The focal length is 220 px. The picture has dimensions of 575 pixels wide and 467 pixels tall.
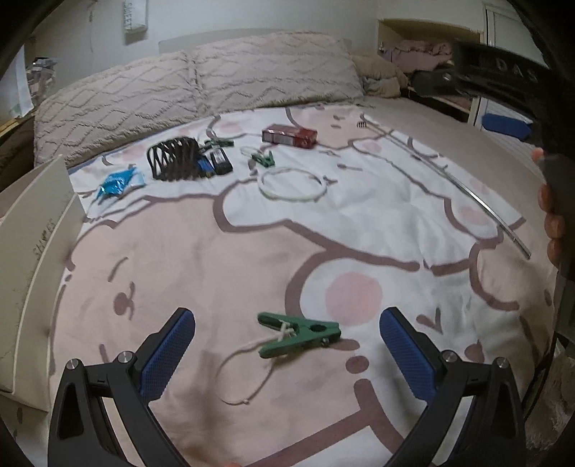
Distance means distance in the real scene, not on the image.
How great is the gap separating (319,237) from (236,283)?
83mm

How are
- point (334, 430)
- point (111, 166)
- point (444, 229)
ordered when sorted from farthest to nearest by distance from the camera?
point (111, 166) > point (444, 229) > point (334, 430)

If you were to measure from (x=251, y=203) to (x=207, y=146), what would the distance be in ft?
0.636

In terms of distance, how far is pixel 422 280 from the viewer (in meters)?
0.156

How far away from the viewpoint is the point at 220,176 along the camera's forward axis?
28.1 centimetres

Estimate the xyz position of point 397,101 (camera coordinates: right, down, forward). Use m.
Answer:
(0.597, -0.770, 0.871)

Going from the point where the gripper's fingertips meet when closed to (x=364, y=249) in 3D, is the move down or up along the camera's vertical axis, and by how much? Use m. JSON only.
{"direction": "up", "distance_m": 0.032}

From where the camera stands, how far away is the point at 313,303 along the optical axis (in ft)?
0.499

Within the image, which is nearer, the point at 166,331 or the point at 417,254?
the point at 166,331

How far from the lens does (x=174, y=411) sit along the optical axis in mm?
96

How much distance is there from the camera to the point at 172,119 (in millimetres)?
523

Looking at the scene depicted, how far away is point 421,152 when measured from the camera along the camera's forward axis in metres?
0.344

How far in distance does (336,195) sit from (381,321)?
0.566ft

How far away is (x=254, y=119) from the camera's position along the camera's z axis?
0.415 m

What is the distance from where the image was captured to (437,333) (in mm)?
121

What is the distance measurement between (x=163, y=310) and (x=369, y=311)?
15.4cm

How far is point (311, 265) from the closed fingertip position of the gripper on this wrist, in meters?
0.053

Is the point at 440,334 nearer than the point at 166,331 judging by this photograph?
No

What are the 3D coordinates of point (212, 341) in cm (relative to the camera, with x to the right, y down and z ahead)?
(-4.8, 6.3, 13.3)

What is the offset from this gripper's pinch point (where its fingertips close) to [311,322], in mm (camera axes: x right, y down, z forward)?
(17, 13, 2)

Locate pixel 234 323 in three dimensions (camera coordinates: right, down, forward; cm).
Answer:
(-3.4, 5.3, 14.2)

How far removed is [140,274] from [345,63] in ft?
3.344

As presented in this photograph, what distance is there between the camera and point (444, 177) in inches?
11.22

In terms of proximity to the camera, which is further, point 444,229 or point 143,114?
point 143,114

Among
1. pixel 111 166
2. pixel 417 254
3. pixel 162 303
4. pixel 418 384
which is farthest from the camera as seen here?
pixel 111 166

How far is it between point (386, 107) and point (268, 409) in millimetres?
1035

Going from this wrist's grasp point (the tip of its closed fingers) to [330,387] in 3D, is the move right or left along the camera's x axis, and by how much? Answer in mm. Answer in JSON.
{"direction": "right", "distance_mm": 27}
